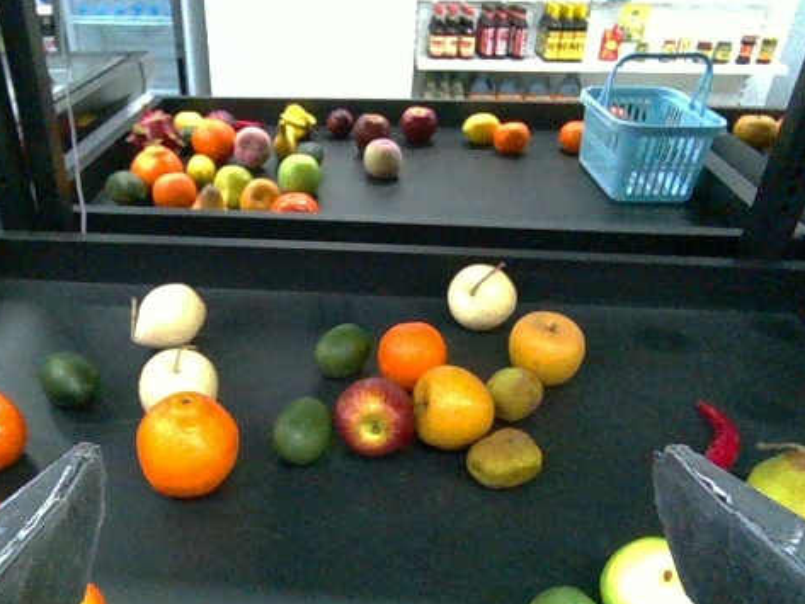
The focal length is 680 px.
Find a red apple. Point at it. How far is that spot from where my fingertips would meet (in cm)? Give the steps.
Where the fingertips would meet: at (371, 470), depth ≈ 10.0 cm
Red apple: at (373, 410), depth ≈ 68.8 cm
Ahead = object depth - fingertip depth = 68.8 - 10.0 = 58.8 cm
Right of the fingertips ≈ 4.8 cm
Down from the fingertips ≈ 7.2 cm
Distance = √(ahead² + right² + down²) = √(58.8² + 4.8² + 7.2²) = 59.4 cm
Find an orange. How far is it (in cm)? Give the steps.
Location: (188, 436)
Opposite edges: (188, 392), (188, 497)
Apparent size = 497 - 392 = 105 px
Real size ≈ 9.9 cm
Distance from the camera = focal length · real size / apparent size = 680 · 9.9 / 105 = 64.1 cm
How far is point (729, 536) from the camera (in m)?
0.08
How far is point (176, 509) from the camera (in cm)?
65.0
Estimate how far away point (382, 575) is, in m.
0.58
